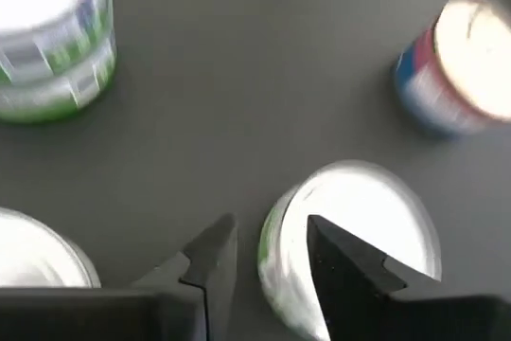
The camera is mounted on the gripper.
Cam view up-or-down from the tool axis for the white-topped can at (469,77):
up
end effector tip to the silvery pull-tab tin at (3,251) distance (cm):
9
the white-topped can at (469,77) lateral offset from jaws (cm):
right by 13
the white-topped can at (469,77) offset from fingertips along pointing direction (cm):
11
